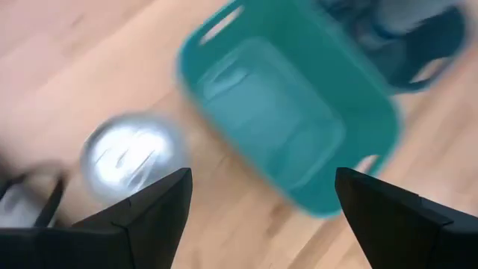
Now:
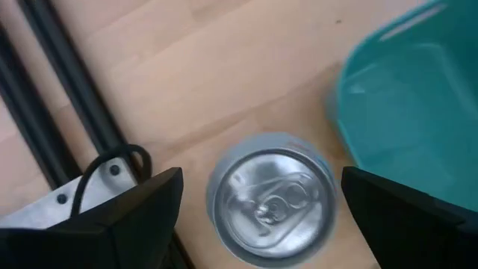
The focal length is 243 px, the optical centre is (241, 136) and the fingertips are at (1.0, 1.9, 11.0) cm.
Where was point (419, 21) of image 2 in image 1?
[230, 20]
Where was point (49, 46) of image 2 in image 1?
out of view
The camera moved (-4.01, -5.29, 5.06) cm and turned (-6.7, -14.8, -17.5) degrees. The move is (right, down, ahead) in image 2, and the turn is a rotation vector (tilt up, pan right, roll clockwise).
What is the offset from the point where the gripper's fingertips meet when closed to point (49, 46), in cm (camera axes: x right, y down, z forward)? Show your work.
Match in image 1: out of view, so can't triangulate
Depth ≈ 21.4 cm
Right of the camera ≈ -17.1 cm
Down from the camera ≈ -8.1 cm
From the fingertips = (right, down, depth) - fingertips = (-17.1, -8.1, 21.4) - (1.0, 1.9, 11.0) = (-18.1, -10.0, 10.4) cm
Is that point where the fingertips would close? no
